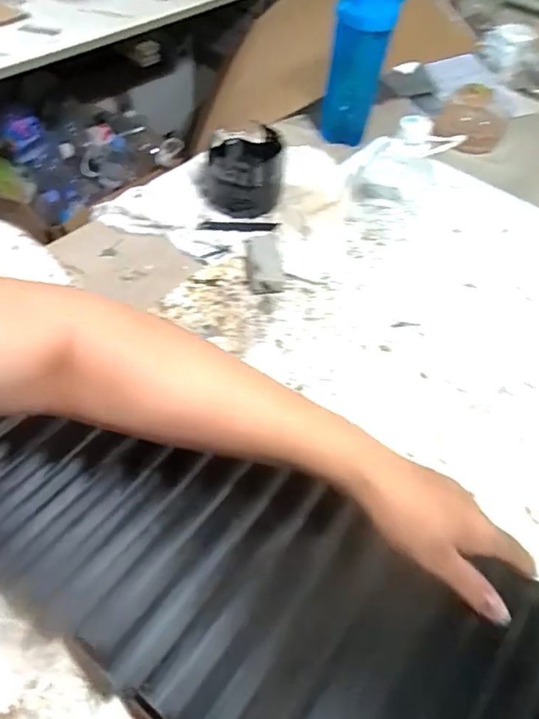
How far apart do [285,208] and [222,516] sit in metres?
0.430

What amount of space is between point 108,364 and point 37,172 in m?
1.277

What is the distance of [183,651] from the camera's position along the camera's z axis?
1.195ft

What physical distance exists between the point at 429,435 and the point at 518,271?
0.296 meters

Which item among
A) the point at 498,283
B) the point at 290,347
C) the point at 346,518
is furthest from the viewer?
the point at 498,283

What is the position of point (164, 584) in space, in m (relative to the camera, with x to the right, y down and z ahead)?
(-0.071, 0.150, 0.386)

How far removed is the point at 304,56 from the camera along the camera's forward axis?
1020 mm

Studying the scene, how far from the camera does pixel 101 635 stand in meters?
0.360

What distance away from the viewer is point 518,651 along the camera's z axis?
370 mm

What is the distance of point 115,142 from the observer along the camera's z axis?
135.3 cm

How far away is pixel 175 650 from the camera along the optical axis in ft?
1.195

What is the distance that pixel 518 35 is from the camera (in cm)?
97.6

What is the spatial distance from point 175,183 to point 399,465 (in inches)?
20.82

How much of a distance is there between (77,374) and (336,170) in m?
0.593

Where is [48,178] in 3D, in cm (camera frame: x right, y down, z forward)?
(-57.6, -47.3, 135.8)

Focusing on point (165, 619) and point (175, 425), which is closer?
point (175, 425)

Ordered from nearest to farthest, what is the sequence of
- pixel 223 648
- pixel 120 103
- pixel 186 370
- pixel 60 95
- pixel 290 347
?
pixel 186 370 < pixel 223 648 < pixel 290 347 < pixel 60 95 < pixel 120 103

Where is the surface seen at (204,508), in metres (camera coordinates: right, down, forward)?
(-0.048, 0.107, 0.410)

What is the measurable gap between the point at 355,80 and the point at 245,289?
37.4 centimetres

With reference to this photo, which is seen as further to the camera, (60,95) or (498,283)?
(60,95)

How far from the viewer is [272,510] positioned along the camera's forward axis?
410 millimetres

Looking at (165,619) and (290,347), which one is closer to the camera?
(165,619)

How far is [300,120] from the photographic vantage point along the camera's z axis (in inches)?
34.19
